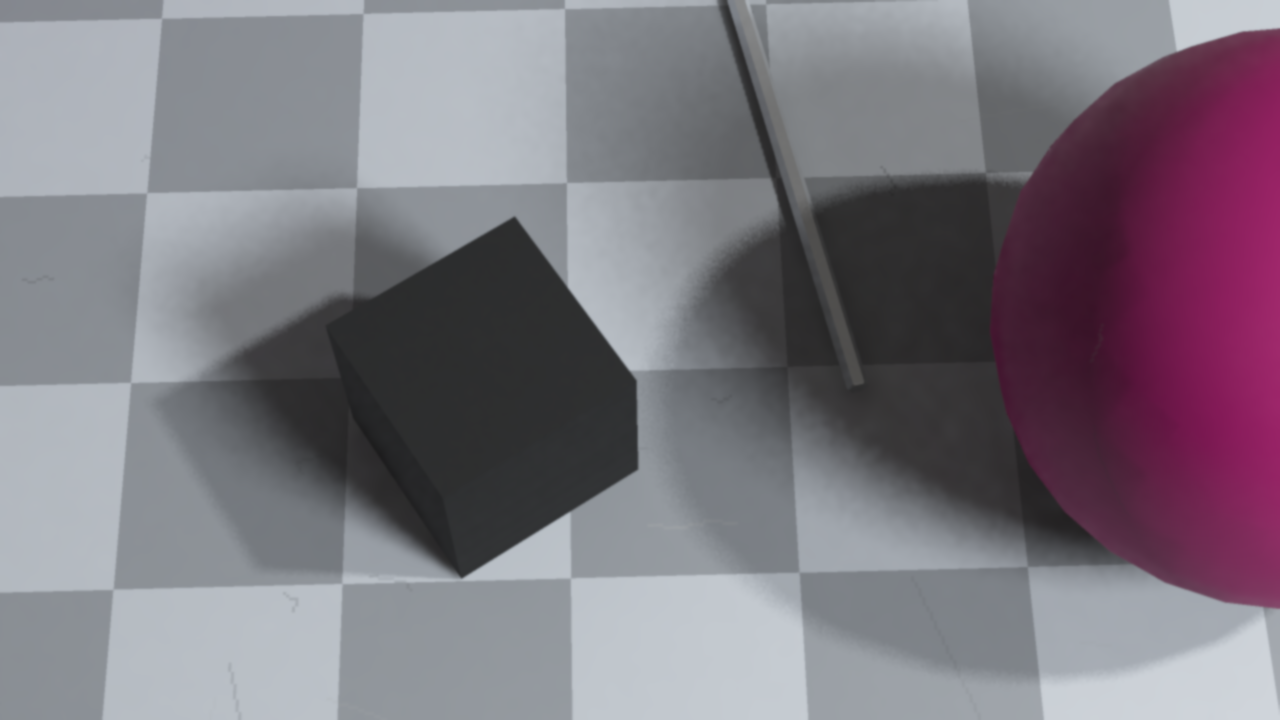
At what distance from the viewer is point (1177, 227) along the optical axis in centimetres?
25.4

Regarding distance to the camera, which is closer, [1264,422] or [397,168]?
[1264,422]

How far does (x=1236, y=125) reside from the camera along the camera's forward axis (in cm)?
25.7

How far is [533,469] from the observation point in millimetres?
291

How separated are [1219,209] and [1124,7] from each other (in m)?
0.104

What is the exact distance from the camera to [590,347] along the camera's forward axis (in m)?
0.290

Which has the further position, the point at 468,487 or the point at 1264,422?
the point at 468,487

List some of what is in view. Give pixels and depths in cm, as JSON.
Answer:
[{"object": "block", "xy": [488, 395], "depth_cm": 28.7}]

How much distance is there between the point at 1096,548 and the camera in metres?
0.309

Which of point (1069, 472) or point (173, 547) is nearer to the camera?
point (1069, 472)

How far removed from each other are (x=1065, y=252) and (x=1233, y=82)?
0.028 metres

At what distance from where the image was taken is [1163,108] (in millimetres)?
264

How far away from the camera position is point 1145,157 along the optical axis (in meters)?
0.261

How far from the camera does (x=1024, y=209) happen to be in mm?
279

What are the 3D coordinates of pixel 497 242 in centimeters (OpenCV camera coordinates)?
(-1.9, -1.6, 29.7)

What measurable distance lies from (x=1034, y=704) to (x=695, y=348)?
7.0cm

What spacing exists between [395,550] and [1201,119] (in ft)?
0.409

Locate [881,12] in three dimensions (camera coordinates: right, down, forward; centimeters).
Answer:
(3.8, -5.5, 34.9)
